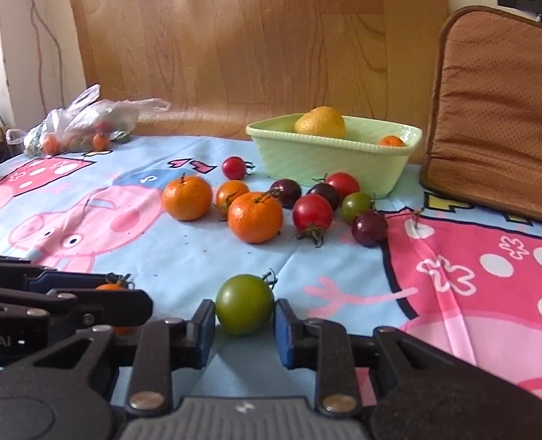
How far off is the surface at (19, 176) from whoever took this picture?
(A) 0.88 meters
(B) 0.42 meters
B
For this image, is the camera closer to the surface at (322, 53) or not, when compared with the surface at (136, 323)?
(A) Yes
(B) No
B
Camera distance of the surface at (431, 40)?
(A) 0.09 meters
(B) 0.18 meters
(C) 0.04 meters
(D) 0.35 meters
D
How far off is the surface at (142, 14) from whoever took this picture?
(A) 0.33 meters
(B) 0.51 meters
B
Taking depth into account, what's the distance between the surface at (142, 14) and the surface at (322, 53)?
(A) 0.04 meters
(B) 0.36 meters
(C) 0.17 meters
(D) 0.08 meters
B
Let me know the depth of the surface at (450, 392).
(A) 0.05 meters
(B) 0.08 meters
A
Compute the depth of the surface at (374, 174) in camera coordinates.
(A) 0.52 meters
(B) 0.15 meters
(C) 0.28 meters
C
